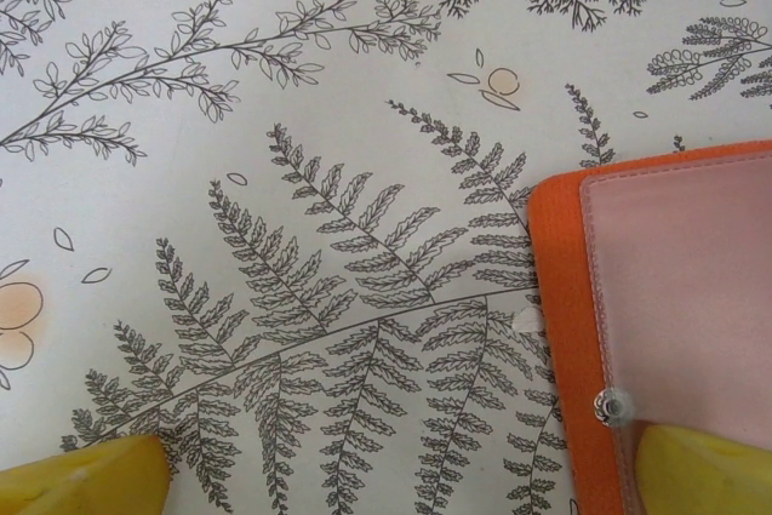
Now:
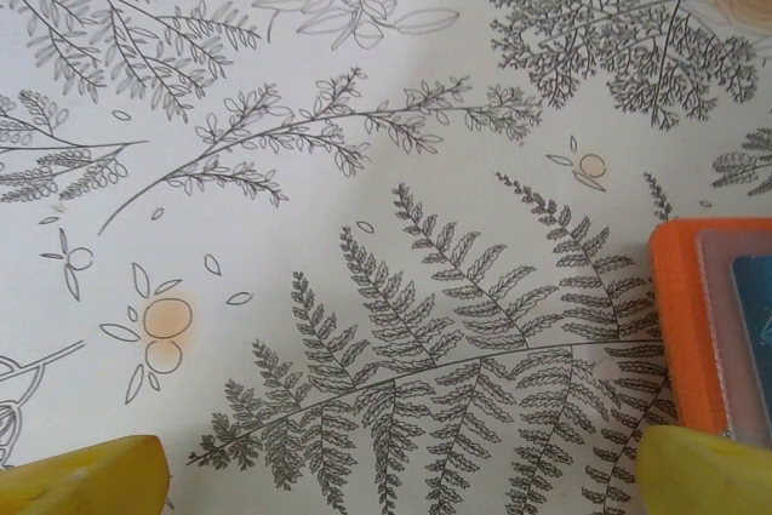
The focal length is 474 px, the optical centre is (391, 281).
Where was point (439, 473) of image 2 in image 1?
[336, 456]
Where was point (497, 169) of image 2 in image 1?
[389, 96]
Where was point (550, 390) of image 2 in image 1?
[463, 350]
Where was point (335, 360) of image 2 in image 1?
[209, 336]
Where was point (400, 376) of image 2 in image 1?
[286, 348]
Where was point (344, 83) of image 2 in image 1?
[205, 11]
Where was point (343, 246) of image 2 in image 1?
[213, 204]
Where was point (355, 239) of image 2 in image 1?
[226, 194]
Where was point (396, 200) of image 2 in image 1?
[272, 144]
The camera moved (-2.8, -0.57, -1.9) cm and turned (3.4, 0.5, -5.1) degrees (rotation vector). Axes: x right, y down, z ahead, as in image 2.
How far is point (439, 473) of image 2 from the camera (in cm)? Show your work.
Same point in image 1: (336, 456)
Lens distortion: small
With the camera's turn undone = (336, 456) rotated by (-3.4, -0.5, 5.1) degrees = (313, 483)
Shift in x = 313 - 439 = -126 px
Pixels from centre = 313 - 391 = -78 px
Depth = (focal length · move right - pixels from centre · move ahead) / shift = (474 · (-2.8) - (-78) · (-1.9)) / (-126) = (-1327.2 - 148.2) / (-126) = -1475.4 / (-126) = 11.7 cm
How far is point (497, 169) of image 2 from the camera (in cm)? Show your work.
Same point in image 1: (389, 96)
Lens distortion: small
With the camera's turn undone = (389, 96) rotated by (-3.4, -0.5, 5.1) degrees = (400, 128)
Shift in x = 400 - 497 = -97 px
Pixels from centre = 400 - 391 = 9 px
Depth = (focal length · move right - pixels from centre · move ahead) / shift = (474 · (-2.8) - 9 · (-1.9)) / (-97) = (-1327.2 - (-17.1)) / (-97) = -1310.1 / (-97) = 13.5 cm
